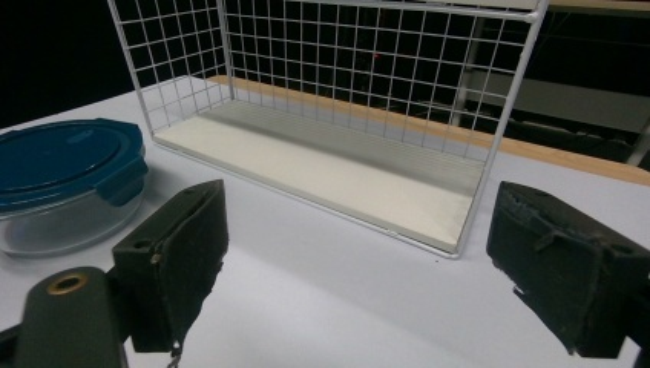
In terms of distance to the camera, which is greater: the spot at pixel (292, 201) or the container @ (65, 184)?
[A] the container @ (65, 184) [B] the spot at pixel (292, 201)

[B] the spot at pixel (292, 201)

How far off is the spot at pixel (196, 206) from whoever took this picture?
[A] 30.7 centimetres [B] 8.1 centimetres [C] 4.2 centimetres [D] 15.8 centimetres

[B] 8.1 centimetres

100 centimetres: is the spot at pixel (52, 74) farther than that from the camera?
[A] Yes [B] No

[B] No

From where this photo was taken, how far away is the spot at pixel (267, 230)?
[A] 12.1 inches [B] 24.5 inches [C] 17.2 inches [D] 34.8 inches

[A] 12.1 inches

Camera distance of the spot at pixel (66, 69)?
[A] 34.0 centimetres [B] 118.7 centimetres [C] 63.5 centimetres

[C] 63.5 centimetres

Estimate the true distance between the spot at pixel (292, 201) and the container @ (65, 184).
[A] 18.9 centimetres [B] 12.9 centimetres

[A] 18.9 centimetres

